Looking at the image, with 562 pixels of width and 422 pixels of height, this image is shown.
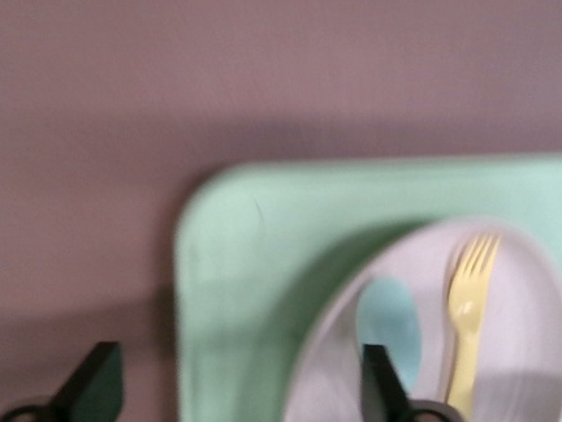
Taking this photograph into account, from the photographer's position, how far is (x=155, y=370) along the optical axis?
0.720 feet

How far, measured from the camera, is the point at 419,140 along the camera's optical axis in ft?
0.879

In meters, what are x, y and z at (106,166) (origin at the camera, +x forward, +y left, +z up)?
(0.198, 0.069, 0.018)

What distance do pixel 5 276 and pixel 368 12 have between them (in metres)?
0.198

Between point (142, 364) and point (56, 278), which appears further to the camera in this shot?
point (142, 364)

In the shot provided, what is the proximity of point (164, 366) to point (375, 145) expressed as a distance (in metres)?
0.145

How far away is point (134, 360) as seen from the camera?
21.4 cm

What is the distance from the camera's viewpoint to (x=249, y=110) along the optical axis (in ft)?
0.728

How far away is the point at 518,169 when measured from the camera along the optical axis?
0.302 m

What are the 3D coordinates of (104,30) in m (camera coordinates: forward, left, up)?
(0.190, 0.068, 0.070)

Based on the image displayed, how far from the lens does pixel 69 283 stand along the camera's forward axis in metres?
0.198

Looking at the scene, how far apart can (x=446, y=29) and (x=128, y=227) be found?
194mm

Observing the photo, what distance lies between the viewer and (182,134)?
21.0 cm

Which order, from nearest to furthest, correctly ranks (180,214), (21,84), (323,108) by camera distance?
(21,84) → (180,214) → (323,108)

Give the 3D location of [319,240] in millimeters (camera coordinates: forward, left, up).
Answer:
(246, -19, -14)

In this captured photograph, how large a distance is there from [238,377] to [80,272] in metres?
0.088

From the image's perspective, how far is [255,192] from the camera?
22.6 cm

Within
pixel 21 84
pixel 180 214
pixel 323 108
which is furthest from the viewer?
pixel 323 108

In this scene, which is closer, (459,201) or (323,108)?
(323,108)

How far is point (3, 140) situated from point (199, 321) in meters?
0.108

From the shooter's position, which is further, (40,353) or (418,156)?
(418,156)

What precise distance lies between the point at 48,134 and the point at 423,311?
0.198m

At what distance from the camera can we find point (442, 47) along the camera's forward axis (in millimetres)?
267
